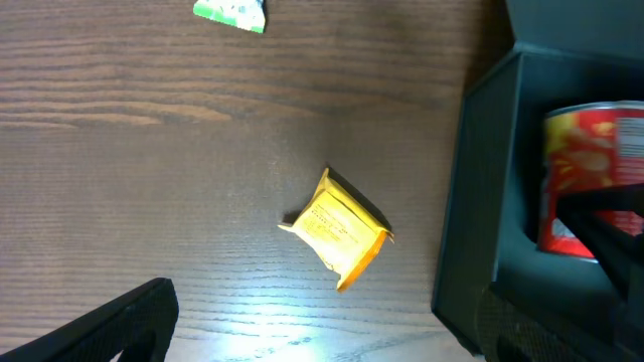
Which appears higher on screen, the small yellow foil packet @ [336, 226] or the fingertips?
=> The small yellow foil packet @ [336, 226]
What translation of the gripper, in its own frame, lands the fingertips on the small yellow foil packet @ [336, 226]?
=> 0.4 inches to the right, 2.5 inches down and 5.2 inches forward
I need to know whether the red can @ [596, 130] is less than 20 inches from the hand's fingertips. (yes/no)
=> Yes
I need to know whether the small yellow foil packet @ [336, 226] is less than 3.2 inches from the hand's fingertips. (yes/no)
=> No
